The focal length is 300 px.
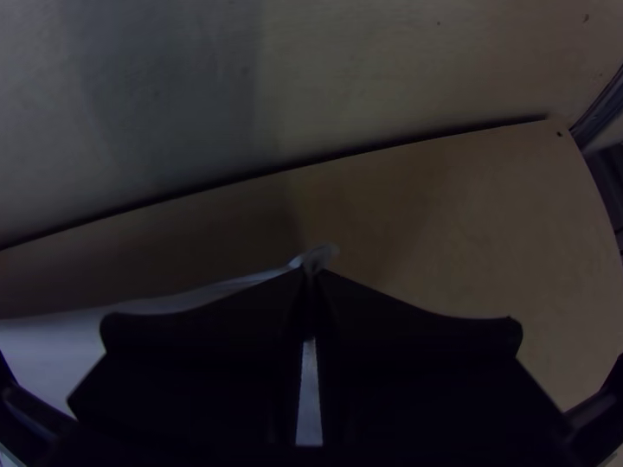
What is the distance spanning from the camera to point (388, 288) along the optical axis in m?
0.190

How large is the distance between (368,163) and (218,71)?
127mm

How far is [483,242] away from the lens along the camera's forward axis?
7.60 inches

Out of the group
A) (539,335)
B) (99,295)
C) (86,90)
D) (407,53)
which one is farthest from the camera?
(99,295)

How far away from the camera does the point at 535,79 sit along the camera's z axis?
0.577 feet

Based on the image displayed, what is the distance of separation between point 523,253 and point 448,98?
134mm

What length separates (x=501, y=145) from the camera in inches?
8.39

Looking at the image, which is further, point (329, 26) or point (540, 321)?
point (540, 321)

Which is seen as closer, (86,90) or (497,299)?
(86,90)

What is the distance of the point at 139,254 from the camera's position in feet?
0.674

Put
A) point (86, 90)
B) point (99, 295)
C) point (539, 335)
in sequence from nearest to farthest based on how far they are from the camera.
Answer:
point (86, 90), point (539, 335), point (99, 295)

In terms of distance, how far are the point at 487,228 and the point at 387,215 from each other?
0.262 feet

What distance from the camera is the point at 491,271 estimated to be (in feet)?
0.613

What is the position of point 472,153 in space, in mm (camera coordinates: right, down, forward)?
(133, -63, 213)

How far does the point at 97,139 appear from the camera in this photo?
6.05 inches

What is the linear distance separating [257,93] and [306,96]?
0.101 feet

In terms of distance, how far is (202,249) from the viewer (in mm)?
204

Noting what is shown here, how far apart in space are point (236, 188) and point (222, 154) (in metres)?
0.028

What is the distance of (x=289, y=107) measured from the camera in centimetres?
17.5

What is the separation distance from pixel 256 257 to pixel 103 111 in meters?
0.140

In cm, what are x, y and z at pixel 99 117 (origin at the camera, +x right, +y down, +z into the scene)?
(-13.0, -6.7, 13.8)

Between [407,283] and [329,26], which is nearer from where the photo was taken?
[329,26]

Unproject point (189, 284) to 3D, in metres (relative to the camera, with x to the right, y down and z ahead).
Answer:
(-0.087, 0.038, 0.198)
